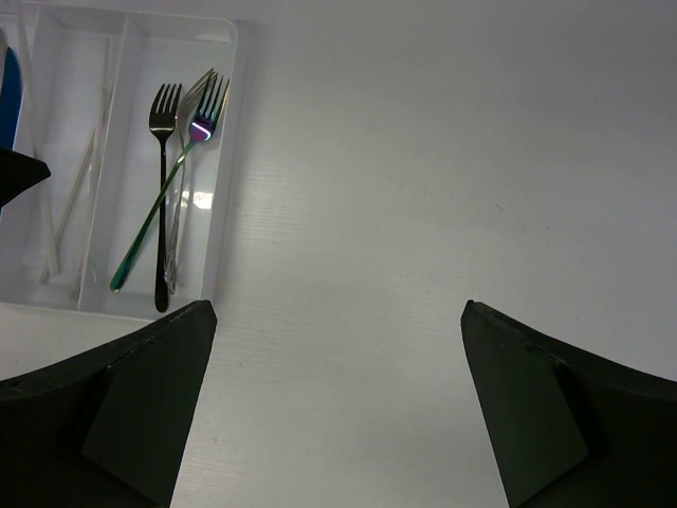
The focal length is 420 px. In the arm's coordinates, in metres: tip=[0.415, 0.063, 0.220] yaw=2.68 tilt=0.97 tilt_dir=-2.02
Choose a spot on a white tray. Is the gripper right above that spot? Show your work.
White tray: pixel (161, 48)
Going straight down, the gripper lands at: (344, 303)
Offset right in the image ~ -0.171 m
Offset up in the image ~ 0.239 m
Image right, in the arm's axes = (cos(yaw), sin(yaw)) = (cos(2.68), sin(2.68)) = (-0.895, 0.445)
Image up, in the arm's axes = (-sin(yaw), cos(yaw)) = (-0.445, -0.895)
Move = offset right * image right + offset up * image up = -0.171 * (-0.895, 0.445) + 0.239 * (-0.445, -0.895) = (0.047, -0.290) m
Target = tip + move = (0.415, 0.063) + (0.047, -0.290) = (0.462, -0.227) m
Length of the move = sqrt(0.047**2 + (-0.290)**2) = 0.294 m
Lined up (within 0.02 m)? 0.294 >= 0.02, so no
